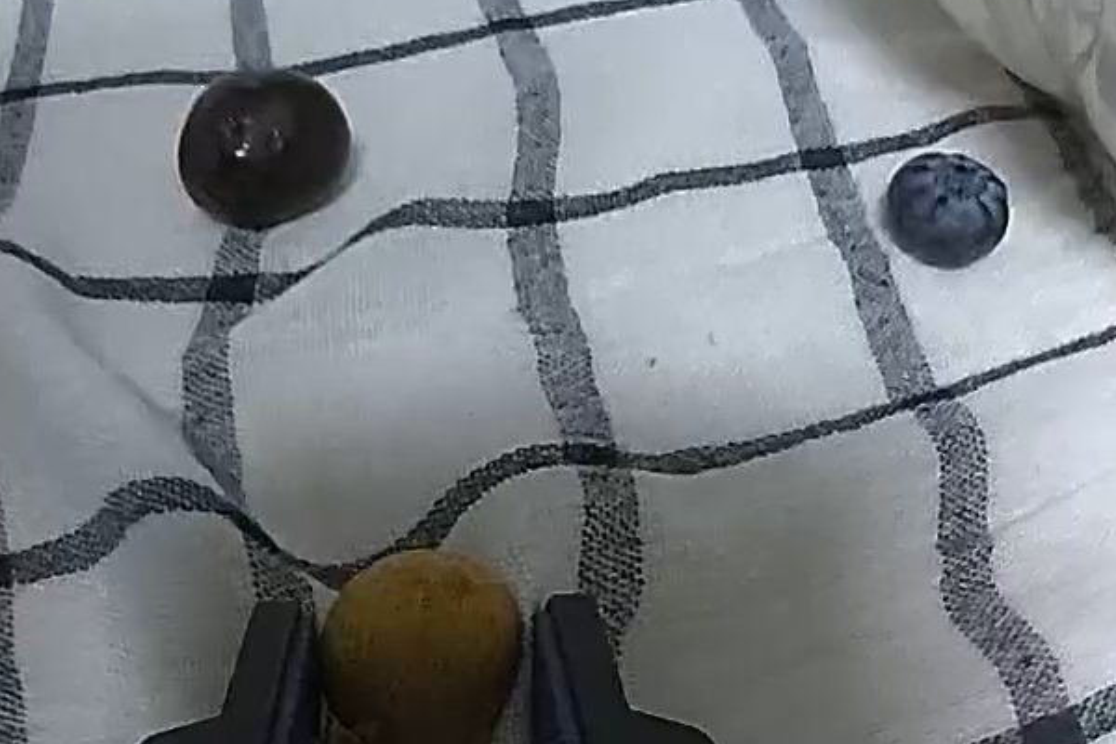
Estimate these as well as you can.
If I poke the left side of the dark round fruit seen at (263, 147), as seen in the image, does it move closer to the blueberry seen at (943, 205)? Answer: Yes.
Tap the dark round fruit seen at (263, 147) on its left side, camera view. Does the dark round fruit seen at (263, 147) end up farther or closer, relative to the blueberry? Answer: Closer.
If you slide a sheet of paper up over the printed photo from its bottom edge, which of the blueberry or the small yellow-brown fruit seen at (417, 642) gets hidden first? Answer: The small yellow-brown fruit.
